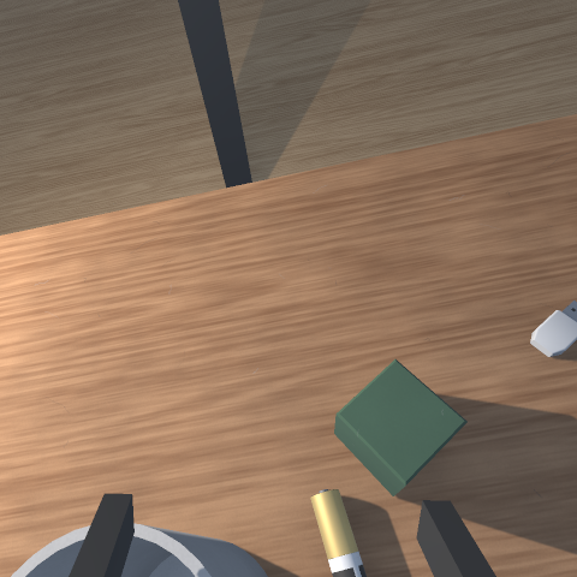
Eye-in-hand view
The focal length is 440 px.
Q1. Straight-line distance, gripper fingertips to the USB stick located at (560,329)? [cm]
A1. 20.7 cm

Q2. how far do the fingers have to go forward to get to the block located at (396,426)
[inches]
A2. 3.0 in

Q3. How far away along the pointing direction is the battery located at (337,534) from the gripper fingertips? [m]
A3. 0.067 m

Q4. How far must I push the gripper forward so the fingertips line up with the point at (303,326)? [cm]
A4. 15.9 cm

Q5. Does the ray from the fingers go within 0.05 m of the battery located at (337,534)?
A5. no

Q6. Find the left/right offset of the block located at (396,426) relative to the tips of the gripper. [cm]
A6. right by 5.8 cm

